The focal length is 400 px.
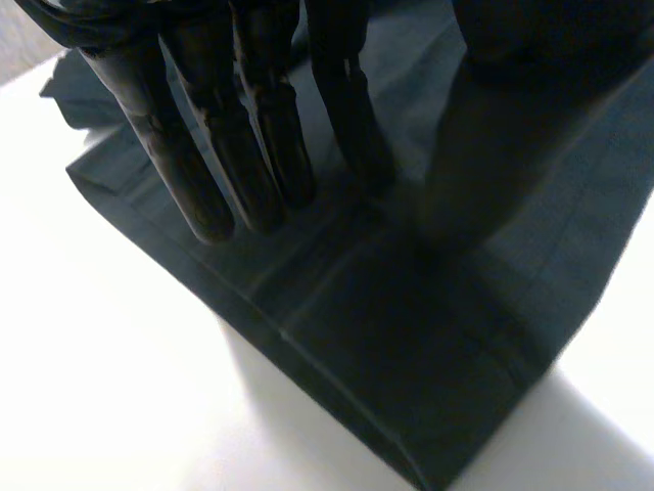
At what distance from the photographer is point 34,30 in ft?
2.055
